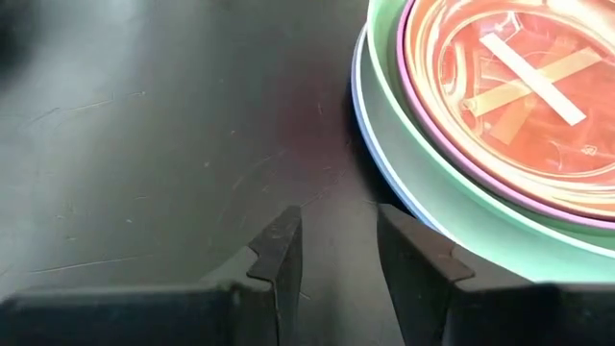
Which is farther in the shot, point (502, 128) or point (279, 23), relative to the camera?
point (279, 23)

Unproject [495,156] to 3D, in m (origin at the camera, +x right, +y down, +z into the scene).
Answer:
(0.096, -0.009, 0.158)

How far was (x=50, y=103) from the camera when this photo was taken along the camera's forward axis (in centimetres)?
19.9

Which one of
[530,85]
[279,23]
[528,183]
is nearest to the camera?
[528,183]

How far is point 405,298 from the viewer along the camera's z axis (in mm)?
82

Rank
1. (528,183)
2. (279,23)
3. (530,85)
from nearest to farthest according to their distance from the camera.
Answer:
(528,183), (530,85), (279,23)

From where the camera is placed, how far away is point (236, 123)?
199mm

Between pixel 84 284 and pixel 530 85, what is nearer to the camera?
pixel 84 284

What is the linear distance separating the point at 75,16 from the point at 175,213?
0.603 ft

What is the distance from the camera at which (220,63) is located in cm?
21.9

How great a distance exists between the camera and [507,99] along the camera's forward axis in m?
0.179

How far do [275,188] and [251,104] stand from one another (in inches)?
2.48

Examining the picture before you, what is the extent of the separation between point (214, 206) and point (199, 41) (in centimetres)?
12.9

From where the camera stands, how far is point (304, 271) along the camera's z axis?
6.41 inches

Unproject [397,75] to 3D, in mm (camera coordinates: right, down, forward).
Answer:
(49, -54, 171)

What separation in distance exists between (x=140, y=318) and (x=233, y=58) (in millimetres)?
215

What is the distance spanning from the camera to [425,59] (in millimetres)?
173

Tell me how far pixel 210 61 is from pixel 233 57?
1.6cm

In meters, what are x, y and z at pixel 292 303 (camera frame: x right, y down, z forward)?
(-0.004, 0.036, 0.085)

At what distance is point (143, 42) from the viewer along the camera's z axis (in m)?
0.224

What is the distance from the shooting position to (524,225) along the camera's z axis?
0.138m

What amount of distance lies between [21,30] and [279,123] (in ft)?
0.669

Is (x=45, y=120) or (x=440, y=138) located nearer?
(x=440, y=138)
